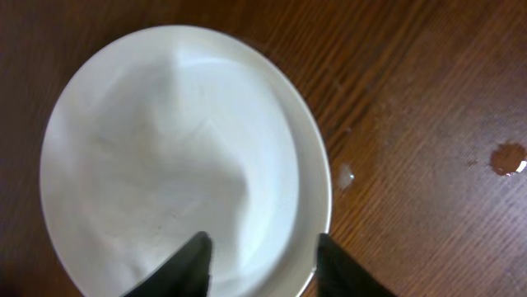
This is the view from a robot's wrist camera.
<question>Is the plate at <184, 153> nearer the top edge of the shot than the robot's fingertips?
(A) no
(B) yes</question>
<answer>B</answer>
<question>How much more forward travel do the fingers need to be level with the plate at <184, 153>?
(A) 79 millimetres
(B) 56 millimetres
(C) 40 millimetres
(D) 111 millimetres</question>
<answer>A</answer>
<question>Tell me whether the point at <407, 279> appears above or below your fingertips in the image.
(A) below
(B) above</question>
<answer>A</answer>
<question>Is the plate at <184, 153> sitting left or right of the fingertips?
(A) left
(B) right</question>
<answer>A</answer>
